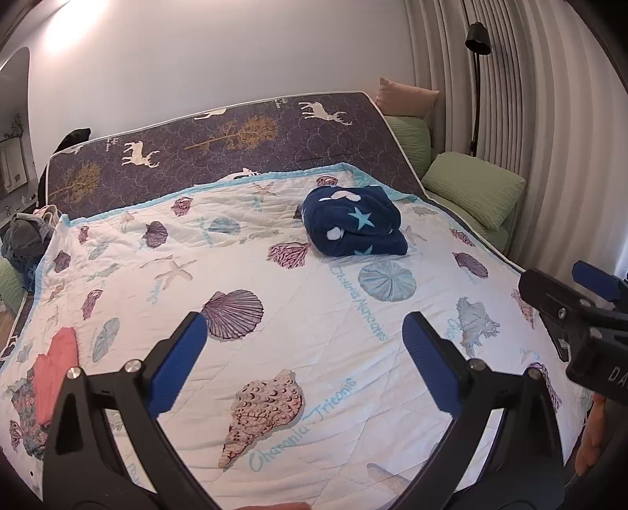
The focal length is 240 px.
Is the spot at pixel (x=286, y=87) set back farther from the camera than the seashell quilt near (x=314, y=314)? yep
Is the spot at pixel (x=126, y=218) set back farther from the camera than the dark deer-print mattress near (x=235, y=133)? nope
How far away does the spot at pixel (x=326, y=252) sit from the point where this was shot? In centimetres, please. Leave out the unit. 46.7
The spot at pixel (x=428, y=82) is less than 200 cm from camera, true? yep
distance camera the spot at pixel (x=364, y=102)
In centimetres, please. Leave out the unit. 115.4
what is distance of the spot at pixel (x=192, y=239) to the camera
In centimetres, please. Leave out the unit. 71.8
